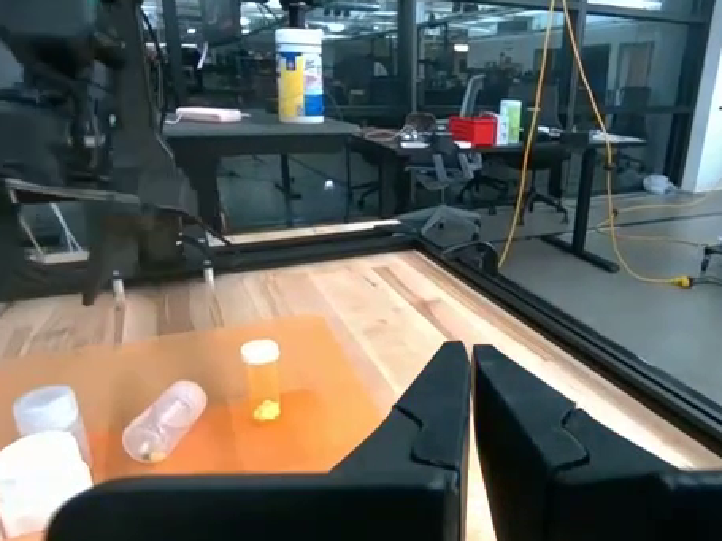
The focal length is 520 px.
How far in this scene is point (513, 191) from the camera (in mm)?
3793

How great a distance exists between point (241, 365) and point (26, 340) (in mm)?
286

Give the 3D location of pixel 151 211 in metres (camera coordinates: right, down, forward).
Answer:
(-0.155, -0.044, 0.408)

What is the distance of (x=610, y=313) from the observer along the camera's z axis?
248.4 cm

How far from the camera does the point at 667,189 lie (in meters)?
4.670

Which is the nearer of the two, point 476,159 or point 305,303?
point 305,303

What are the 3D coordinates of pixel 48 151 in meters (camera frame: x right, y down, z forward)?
(-0.194, -0.075, 0.348)

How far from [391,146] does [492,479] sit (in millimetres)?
2786

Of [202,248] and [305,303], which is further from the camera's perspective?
[202,248]

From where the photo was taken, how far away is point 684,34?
418.5 cm

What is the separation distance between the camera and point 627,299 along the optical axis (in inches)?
104.15

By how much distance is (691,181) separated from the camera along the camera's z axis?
454.2 cm

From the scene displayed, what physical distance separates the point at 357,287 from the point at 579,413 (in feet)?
2.048

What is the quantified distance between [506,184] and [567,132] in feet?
2.516

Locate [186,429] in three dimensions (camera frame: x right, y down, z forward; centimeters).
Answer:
(-13.0, 12.0, 40.4)

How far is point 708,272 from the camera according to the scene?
2988mm

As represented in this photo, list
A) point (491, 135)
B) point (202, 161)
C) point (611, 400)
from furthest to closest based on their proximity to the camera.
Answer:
1. point (491, 135)
2. point (202, 161)
3. point (611, 400)

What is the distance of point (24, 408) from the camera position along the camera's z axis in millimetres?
348

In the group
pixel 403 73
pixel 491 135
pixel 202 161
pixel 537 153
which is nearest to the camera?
pixel 202 161

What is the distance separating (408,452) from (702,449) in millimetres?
418

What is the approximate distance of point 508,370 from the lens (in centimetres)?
8.7

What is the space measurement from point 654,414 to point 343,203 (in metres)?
3.262

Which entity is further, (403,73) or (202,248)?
(403,73)
